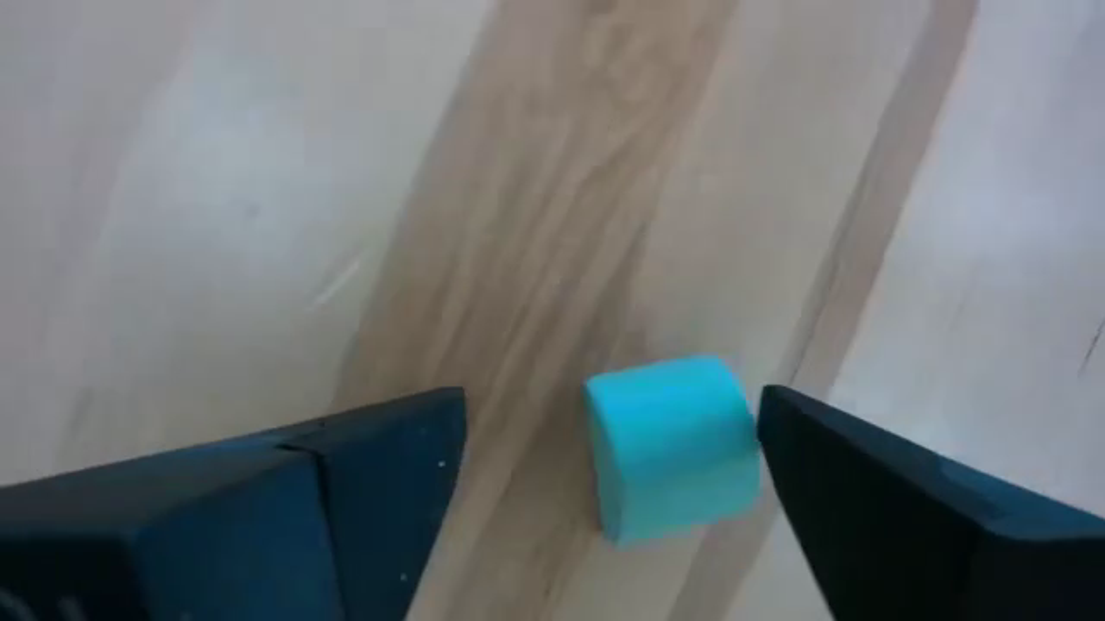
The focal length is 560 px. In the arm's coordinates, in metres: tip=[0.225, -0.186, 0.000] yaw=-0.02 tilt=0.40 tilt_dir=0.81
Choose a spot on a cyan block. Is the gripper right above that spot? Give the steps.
Cyan block: at (672, 444)
Spot straight below the gripper: (610, 413)
Error right in the image ≈ 0.011 m
Error up in the image ≈ -0.005 m
Image right, in the arm's axes = (cos(yaw), sin(yaw)) = (cos(-0.02), sin(-0.02)) = (1.000, -0.020)
Image up, in the arm's axes = (-sin(yaw), cos(yaw)) = (0.020, 1.000)
Move = error right * image right + error up * image up = 0.011 * (1.000, -0.020) + (-0.005) * (0.020, 1.000) = (0.011, -0.005) m
Goal = tip + move = (0.225, -0.186) + (0.011, -0.005) = (0.236, -0.191) m
Distance to move = sqrt(0.011^2 + (-0.005)^2) = 0.012 m
Lined up (within 0.02 m)? 0.012 < 0.02, so yes
